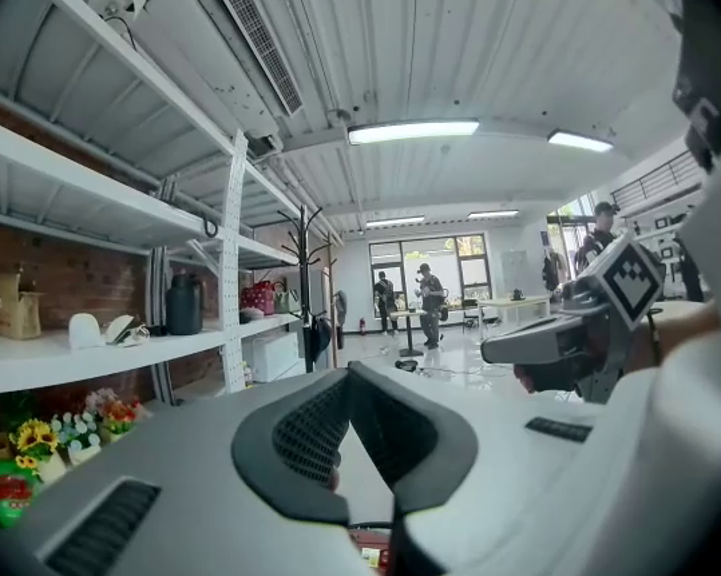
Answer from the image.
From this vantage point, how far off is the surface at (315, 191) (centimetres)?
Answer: 307.9 cm or so.
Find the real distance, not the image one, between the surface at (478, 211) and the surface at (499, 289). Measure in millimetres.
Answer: That's roughly 2475 mm.
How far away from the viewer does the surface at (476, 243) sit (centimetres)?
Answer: Depth: 536.2 cm.
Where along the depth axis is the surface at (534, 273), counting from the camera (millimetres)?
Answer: Depth: 4891 mm.
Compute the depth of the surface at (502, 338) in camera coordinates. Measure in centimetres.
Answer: Estimated at 18.0 cm.
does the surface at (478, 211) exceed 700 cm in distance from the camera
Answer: No
